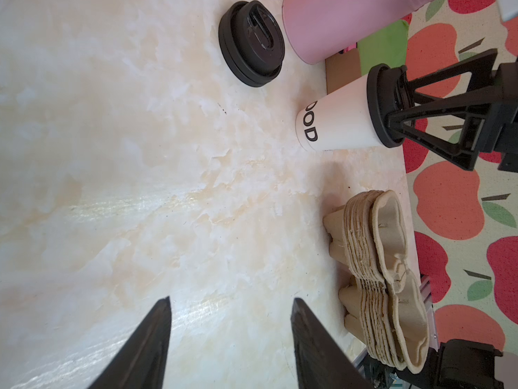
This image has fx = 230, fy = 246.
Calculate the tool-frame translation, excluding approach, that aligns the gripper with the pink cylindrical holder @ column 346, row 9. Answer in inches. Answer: 5.6 to the right, 5.0 up
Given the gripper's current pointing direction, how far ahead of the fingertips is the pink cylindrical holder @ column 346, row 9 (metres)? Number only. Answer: 0.279
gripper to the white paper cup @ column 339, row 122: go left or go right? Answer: right
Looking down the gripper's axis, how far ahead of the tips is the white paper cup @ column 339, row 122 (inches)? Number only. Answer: 8.6
